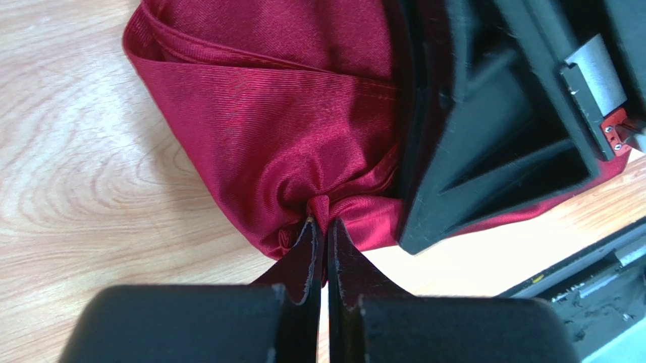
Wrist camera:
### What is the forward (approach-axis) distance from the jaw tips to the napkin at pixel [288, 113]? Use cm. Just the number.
2.5

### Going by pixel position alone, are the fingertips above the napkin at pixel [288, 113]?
no

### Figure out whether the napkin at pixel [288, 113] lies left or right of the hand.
left

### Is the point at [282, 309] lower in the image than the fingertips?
yes

